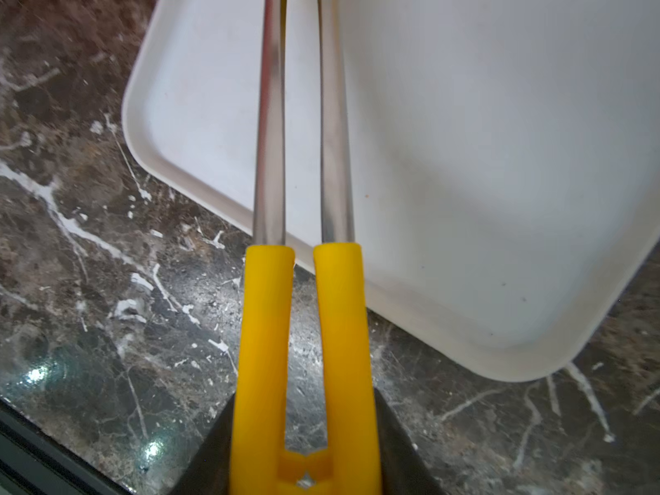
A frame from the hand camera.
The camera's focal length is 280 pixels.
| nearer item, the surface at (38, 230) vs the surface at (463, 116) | The surface at (463, 116) |
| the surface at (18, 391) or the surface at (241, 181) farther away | The surface at (18, 391) |
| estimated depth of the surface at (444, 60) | 14.5 cm |
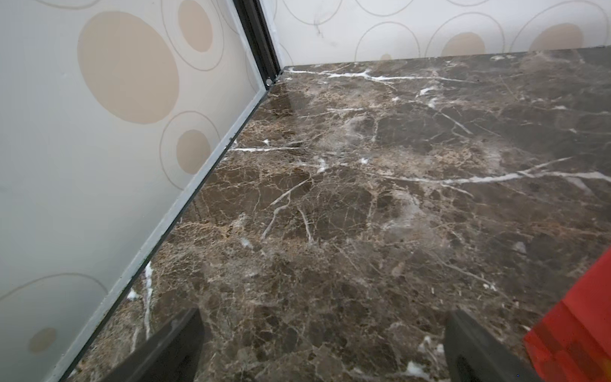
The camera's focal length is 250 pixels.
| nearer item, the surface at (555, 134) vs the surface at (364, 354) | The surface at (364, 354) |
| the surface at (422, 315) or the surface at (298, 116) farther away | The surface at (298, 116) |
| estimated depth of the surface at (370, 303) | 17.0 cm |
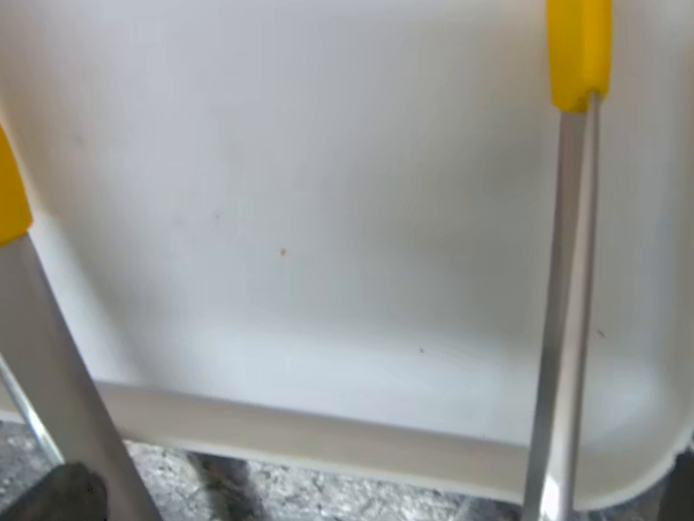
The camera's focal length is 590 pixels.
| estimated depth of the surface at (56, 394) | 16.2 cm |
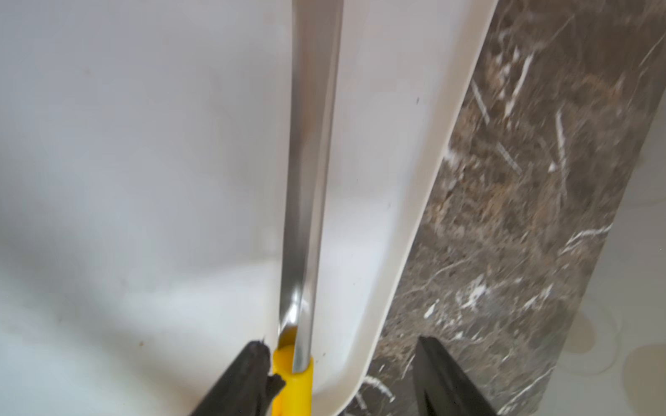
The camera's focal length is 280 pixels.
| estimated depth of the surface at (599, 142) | 24.0 cm |
